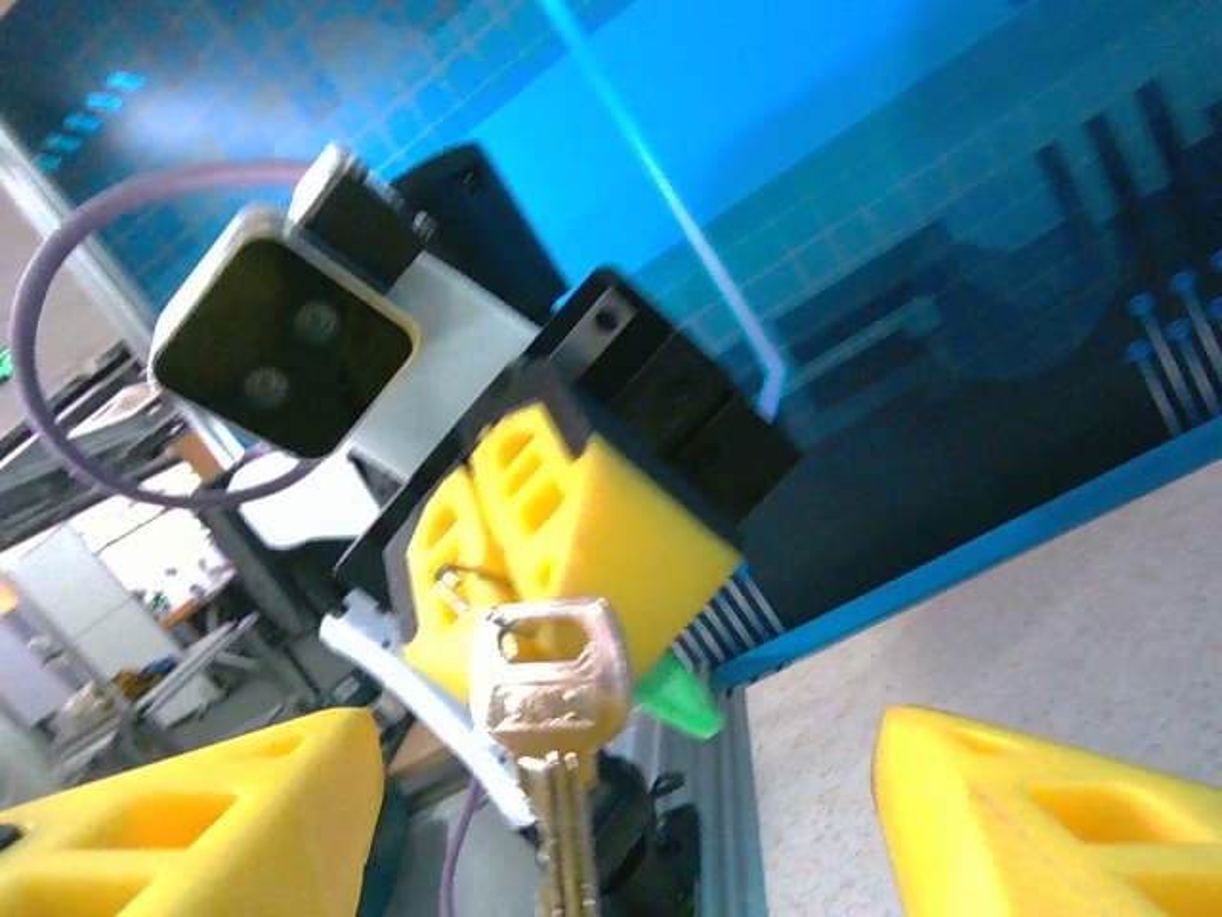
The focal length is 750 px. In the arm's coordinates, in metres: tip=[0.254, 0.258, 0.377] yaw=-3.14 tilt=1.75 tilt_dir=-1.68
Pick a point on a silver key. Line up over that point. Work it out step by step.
Silver key: at (550, 698)
Where the gripper would land: below the picture
Error right in the picture ≈ -0.008 m
Error up in the picture ≈ 0.007 m
Picture right, in the arm's axes = (cos(yaw), sin(yaw)) = (cos(-3.14), sin(-3.14)) = (-1.000, -0.002)
Picture up, in the arm's axes = (-sin(yaw), cos(yaw)) = (0.002, -1.000)
Move = error right * picture right + error up * picture up = -0.008 * (-1.000, -0.002) + 0.007 * (0.002, -1.000) = (0.008, -0.007) m
Target = tip + move = (0.254, 0.258) + (0.008, -0.007) = (0.262, 0.251) m
Length of the move = sqrt(0.008^2 + (-0.007)^2) = 0.011 m
Lined up already (within 0.02 m)? 0.011 < 0.02, so yes
